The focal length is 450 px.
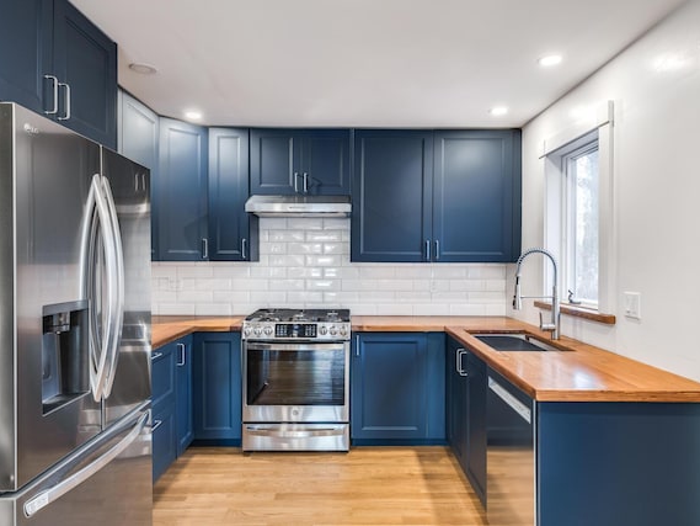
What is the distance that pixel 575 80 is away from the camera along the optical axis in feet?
8.09

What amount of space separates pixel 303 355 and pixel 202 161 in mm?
1623

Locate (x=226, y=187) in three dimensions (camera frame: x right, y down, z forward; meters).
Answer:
(-0.92, -0.56, 3.40)

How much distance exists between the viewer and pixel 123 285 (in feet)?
5.58

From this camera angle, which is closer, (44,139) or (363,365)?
(44,139)

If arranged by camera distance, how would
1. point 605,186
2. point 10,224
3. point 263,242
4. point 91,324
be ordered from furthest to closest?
point 263,242, point 605,186, point 91,324, point 10,224

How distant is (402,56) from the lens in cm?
219

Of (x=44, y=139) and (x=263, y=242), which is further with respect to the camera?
(x=263, y=242)

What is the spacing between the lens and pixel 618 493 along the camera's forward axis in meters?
1.54

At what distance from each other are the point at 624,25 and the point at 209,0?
66.2 inches

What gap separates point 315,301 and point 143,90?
6.32 ft

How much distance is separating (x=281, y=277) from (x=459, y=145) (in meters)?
1.74

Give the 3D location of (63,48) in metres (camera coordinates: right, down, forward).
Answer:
(-1.08, -0.81, 1.71)

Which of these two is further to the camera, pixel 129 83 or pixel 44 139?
pixel 129 83

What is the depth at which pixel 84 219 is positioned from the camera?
4.84 ft

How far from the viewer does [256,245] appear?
142 inches

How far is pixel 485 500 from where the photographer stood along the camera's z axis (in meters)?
2.27

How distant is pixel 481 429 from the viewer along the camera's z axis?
2323mm

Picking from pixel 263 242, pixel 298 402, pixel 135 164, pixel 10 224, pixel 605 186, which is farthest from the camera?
pixel 263 242

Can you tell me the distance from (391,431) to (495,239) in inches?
63.2

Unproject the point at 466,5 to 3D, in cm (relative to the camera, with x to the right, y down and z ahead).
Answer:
(45, -100, 175)

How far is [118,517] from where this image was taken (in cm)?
170

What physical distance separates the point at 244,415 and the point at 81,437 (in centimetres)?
171
